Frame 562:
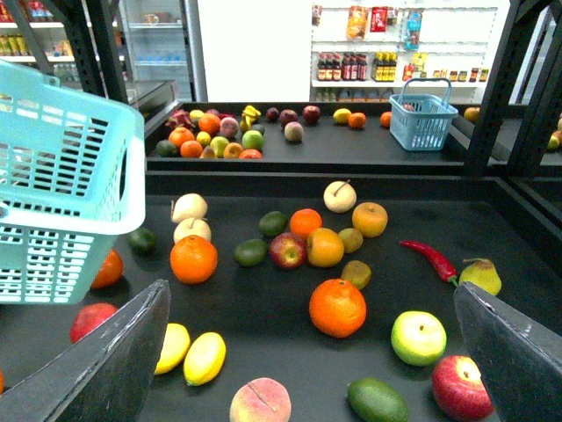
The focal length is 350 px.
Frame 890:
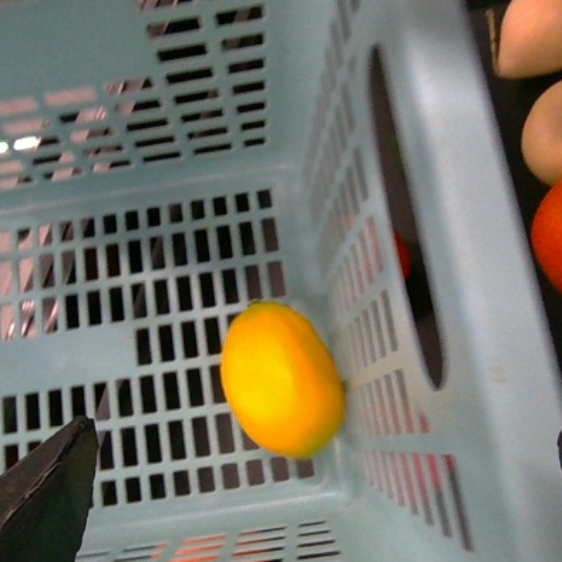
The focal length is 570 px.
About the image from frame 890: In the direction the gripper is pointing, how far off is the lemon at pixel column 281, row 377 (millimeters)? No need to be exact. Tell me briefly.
It's 153mm.
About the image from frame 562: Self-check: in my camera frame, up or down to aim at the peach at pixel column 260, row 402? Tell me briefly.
Direction: down.
